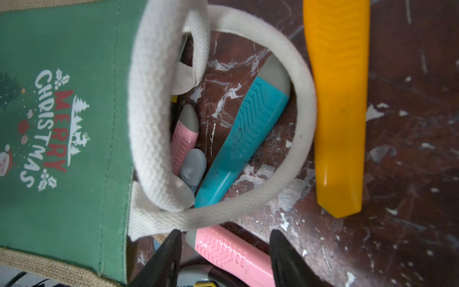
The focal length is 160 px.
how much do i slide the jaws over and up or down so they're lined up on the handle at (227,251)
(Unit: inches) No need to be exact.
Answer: 0 inches to the right, then 2 inches down
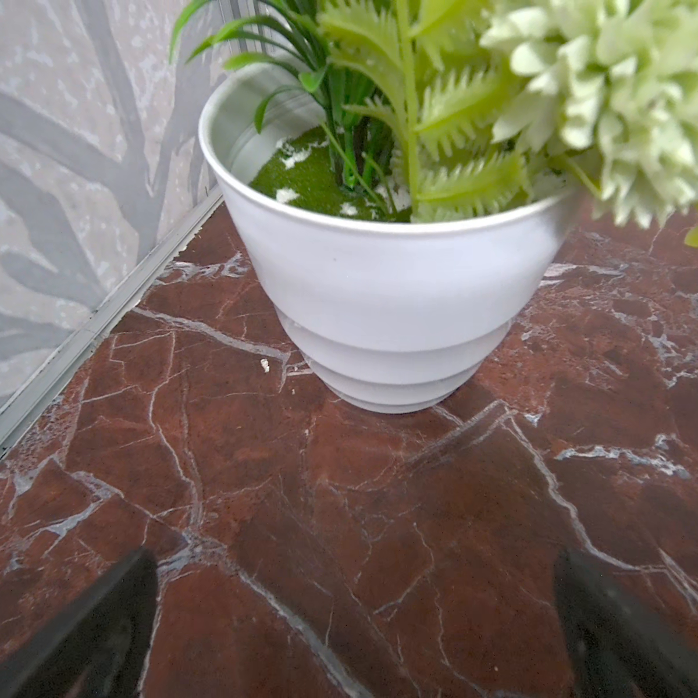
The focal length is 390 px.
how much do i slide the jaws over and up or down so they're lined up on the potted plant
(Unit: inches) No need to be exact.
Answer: 1 inch to the right, then 4 inches up
